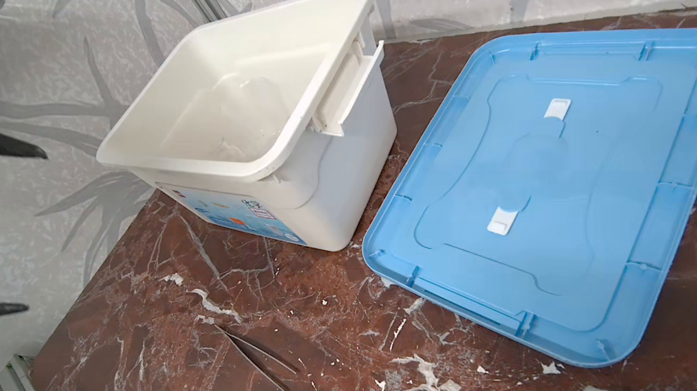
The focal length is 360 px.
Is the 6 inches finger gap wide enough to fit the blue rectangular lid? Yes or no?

no

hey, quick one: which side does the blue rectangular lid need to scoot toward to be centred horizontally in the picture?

left

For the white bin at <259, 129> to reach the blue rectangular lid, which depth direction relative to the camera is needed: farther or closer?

closer

